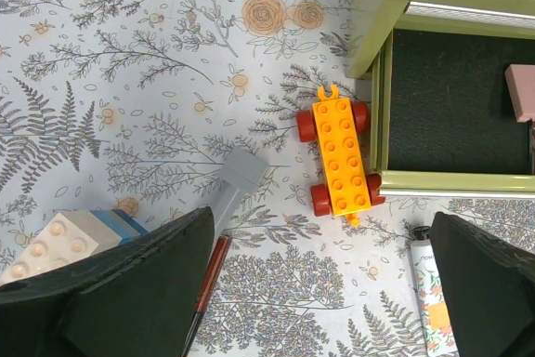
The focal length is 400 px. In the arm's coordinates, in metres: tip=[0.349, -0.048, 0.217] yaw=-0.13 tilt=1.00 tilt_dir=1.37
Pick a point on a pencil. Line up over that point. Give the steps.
Pencil: pixel (224, 241)
Going straight down, the gripper lands at: (298, 222)
Gap right in the image ≈ -0.062 m
Gap up in the image ≈ -0.016 m
Image right, in the arm's axes = (cos(yaw), sin(yaw)) = (cos(-0.13), sin(-0.13)) = (0.992, -0.130)
Image up, in the arm's axes = (-sin(yaw), cos(yaw)) = (0.130, 0.992)
Move = gap right × image right + gap up × image up = -0.062 × (0.992, -0.130) + (-0.016) × (0.130, 0.992) = (-0.064, -0.008) m
New position = tip + move = (0.349, -0.048) + (-0.064, -0.008) = (0.285, -0.056) m
Distance to move = √((-0.064)² + (-0.008)²) = 0.064 m
Lined up to begin with (within 0.02 m)? 0.064 ≥ 0.02, so no
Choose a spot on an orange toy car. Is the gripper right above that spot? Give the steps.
Orange toy car: pixel (333, 122)
Going straight down, the gripper lands at: (298, 222)
Gap right in the image ≈ 0.027 m
Gap up in the image ≈ 0.082 m
Image right, in the arm's axes = (cos(yaw), sin(yaw)) = (cos(-0.13), sin(-0.13)) = (0.992, -0.130)
Image up, in the arm's axes = (-sin(yaw), cos(yaw)) = (0.130, 0.992)
Move = gap right × image right + gap up × image up = 0.027 × (0.992, -0.130) + 0.082 × (0.130, 0.992) = (0.037, 0.078) m
New position = tip + move = (0.349, -0.048) + (0.037, 0.078) = (0.386, 0.030) m
Distance to move = √(0.037² + 0.078²) = 0.086 m
Lined up (within 0.02 m)? 0.086 ≥ 0.02, so no
